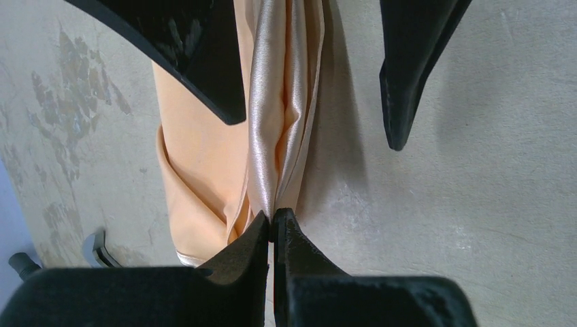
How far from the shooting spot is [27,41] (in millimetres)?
311

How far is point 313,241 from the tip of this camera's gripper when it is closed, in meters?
0.060

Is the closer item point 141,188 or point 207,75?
point 207,75

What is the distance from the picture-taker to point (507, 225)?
14.1 cm

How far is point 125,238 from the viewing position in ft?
1.028

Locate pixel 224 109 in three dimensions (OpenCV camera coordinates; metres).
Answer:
(-0.035, -0.029, 0.150)

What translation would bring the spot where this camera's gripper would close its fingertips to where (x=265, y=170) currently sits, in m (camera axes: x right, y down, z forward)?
(-0.005, -0.023, -0.013)

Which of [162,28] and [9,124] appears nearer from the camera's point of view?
[162,28]

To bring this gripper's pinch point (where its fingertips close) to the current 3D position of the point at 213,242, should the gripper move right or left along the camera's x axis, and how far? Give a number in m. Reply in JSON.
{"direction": "left", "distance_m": 0.048}

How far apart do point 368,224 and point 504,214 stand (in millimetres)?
68

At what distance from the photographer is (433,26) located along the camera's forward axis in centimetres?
6.7

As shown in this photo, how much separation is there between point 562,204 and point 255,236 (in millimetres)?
136

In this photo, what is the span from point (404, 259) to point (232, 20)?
16.1 cm

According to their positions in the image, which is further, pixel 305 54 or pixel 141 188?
pixel 141 188

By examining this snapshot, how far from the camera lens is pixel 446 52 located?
0.446 feet

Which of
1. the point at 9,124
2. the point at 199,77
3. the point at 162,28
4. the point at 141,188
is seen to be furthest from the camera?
the point at 9,124

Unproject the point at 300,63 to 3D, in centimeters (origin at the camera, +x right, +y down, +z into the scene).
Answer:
(0.4, -5.0, 14.2)

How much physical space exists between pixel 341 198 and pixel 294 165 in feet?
0.150

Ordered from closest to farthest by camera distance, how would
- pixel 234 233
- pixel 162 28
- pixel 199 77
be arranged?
pixel 162 28 < pixel 199 77 < pixel 234 233

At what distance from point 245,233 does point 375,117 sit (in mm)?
96

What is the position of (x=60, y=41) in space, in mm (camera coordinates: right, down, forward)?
(-228, -122, 283)

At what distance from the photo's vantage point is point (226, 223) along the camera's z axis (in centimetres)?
20.4

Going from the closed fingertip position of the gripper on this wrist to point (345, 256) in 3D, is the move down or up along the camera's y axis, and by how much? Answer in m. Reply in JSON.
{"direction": "down", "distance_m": 0.033}

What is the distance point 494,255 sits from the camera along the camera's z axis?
0.483 ft

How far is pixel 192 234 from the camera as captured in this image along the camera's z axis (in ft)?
0.688

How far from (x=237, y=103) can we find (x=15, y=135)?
40.5 cm

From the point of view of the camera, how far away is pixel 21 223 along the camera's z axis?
1.478ft
